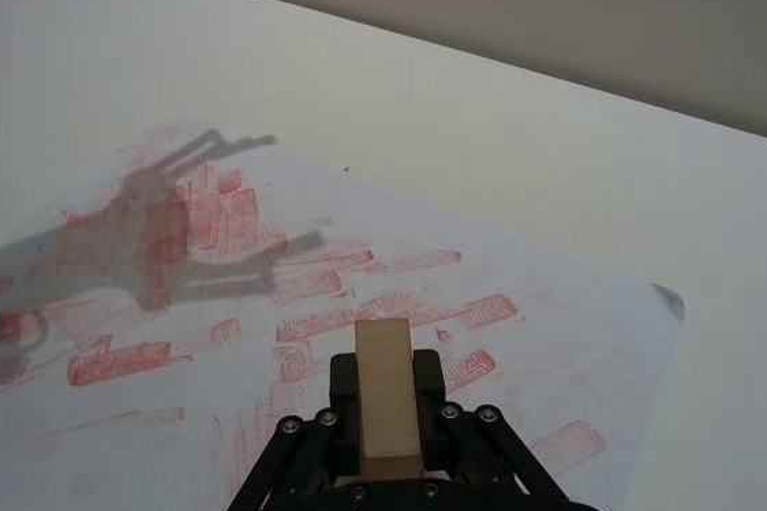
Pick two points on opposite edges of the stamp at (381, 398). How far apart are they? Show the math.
Real span ≈ 1.7 cm
Opposite edges: (358, 400), (417, 397)
Span in the image = sqrt((417 - 358)^2 + (400 - 397)^2) = 59 px
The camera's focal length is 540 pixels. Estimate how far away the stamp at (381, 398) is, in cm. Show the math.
Depth = focal length * real span / span in the image = 540 * 1.7 / 59 = 15.6 cm
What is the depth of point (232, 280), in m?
0.239
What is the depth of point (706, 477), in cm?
16.9
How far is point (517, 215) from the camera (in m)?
0.246
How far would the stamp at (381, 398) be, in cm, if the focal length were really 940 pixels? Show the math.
Depth = focal length * real span / span in the image = 940 * 1.7 / 59 = 27.1 cm
